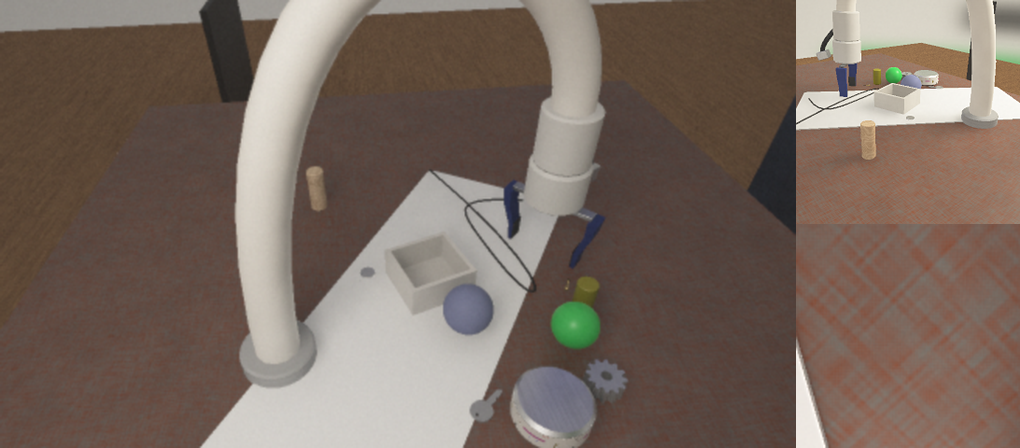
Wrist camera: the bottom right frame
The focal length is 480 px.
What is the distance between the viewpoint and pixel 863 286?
0.097m

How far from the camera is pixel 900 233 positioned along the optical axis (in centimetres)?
9.5

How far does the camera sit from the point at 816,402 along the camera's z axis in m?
0.103

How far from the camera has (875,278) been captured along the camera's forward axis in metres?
0.097
